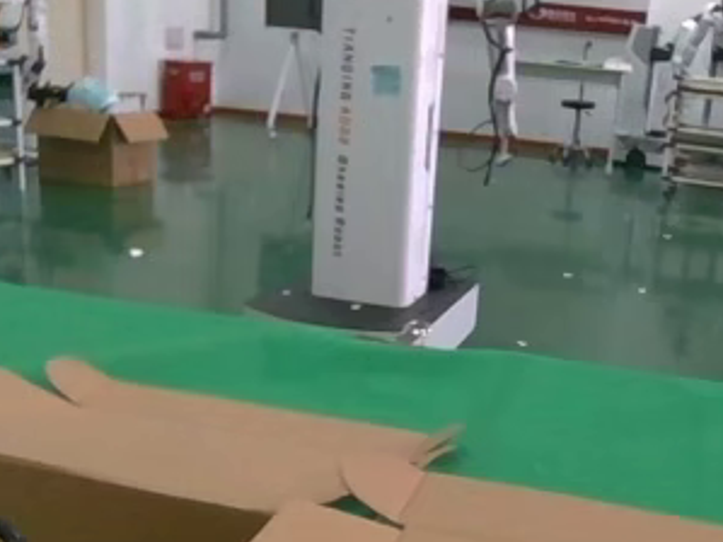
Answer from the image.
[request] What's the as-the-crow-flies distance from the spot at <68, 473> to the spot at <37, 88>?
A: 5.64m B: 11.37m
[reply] A
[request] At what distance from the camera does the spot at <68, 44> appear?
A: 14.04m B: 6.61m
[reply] B
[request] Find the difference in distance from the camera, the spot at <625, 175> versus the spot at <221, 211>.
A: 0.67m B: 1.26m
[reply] B
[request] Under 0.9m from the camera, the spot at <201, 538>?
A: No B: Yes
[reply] B
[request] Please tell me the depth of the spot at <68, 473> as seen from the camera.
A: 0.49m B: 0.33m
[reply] A
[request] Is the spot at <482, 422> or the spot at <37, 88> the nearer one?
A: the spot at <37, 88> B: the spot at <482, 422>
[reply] B
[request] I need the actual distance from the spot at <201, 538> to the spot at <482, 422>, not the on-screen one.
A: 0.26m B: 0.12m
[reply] A
